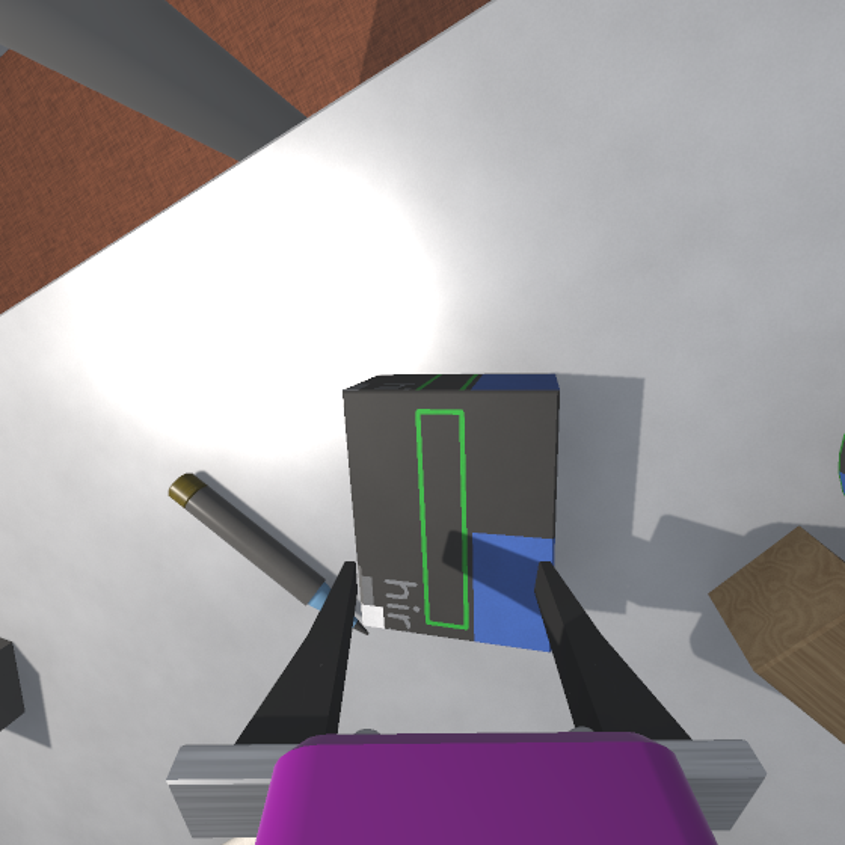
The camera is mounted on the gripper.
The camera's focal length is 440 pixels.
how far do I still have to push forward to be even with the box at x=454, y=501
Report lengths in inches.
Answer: Around 0.9 in forward.
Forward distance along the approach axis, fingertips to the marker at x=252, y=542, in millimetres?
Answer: 63 mm.
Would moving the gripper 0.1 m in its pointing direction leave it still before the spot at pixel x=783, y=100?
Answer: No
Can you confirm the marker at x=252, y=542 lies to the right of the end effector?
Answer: No
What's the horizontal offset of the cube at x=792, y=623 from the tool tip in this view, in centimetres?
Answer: Around 10.3 cm to the right.
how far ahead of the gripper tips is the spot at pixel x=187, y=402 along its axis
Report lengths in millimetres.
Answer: I'd say 96 mm.
